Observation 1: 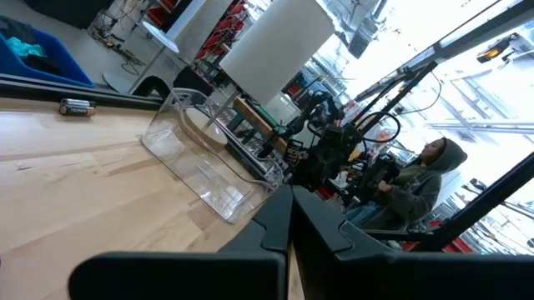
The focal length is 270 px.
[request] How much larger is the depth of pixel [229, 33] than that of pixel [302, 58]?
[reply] 4.38 metres.
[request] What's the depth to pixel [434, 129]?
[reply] 4.40 metres.
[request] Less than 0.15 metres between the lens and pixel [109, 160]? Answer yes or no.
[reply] No.
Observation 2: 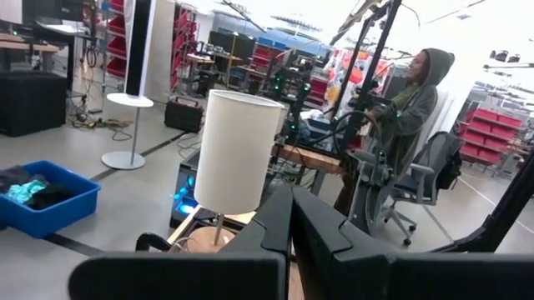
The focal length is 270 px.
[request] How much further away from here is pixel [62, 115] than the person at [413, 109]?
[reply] 1.24 metres.
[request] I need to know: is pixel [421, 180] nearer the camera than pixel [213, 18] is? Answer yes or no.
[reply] Yes.
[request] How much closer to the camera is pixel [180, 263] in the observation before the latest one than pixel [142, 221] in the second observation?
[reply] 2.06 metres.
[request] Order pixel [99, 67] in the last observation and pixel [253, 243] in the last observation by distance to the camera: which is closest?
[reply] Pixel [253, 243] in the last observation.
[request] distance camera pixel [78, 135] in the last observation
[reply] 3.25 metres.
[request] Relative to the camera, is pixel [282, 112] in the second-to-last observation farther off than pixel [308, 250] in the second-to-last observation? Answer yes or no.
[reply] Yes.
